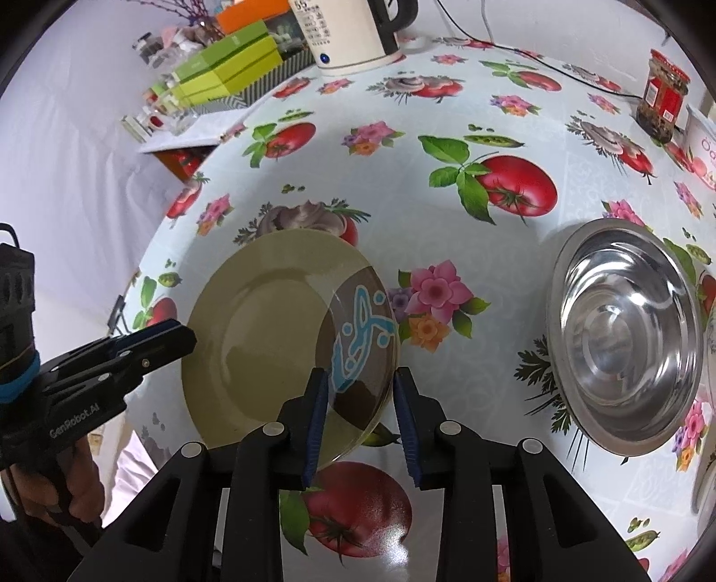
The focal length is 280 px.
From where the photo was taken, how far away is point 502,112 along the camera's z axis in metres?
0.204

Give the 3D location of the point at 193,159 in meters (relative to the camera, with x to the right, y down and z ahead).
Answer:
(-0.595, -0.527, 0.771)

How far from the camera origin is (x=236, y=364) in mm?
153

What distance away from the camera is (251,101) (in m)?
0.369

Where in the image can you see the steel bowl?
(627, 340)

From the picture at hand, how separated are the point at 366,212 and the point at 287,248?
0.244 feet

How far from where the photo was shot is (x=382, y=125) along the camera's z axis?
0.770 ft

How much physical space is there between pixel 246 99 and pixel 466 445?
1.793 ft

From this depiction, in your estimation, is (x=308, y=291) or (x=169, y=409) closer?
(x=308, y=291)

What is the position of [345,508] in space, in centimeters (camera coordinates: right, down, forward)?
(-0.7, 12.0, 13.0)

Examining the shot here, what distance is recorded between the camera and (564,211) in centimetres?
15.2

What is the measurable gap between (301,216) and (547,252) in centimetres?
18.8

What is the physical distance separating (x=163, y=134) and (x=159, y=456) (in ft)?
2.820

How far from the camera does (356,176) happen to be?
0.216 metres

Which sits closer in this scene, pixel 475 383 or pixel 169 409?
pixel 475 383

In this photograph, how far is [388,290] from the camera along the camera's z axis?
0.171 metres

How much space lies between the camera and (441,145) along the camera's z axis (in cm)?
20.4

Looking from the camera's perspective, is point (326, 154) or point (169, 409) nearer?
point (169, 409)
